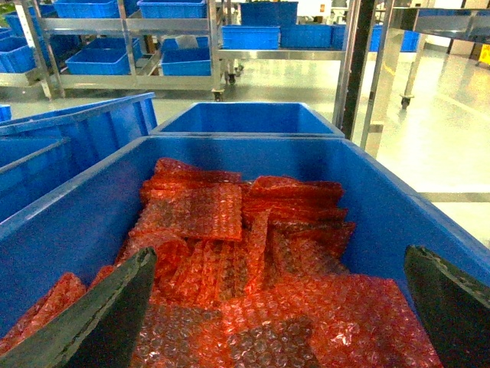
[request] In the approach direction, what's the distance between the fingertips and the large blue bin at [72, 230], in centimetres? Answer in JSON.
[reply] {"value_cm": 16}
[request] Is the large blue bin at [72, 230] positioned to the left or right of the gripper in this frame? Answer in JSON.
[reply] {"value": "left"}
